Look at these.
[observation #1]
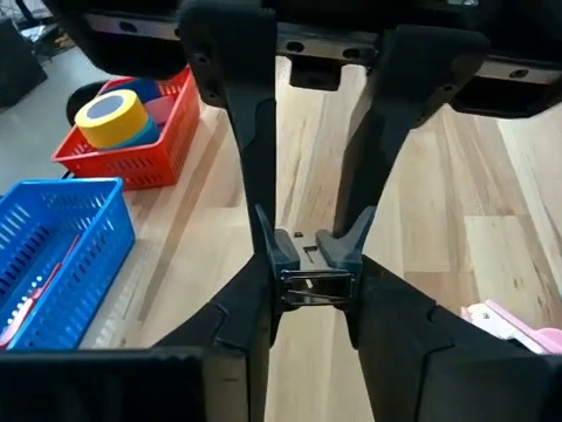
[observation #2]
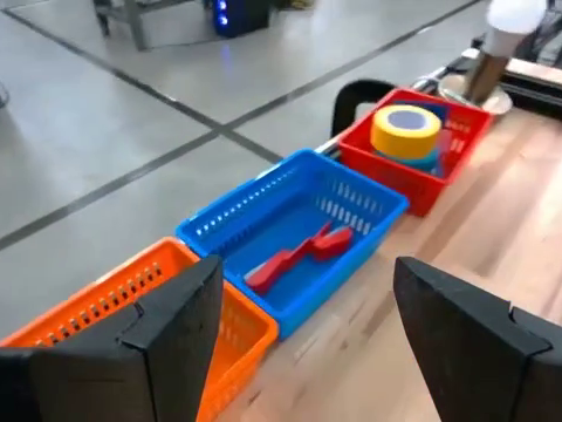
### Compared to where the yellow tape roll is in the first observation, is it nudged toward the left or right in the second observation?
Right

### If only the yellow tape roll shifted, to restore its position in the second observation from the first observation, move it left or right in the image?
Right

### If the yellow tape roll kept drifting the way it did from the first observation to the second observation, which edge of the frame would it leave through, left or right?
Right

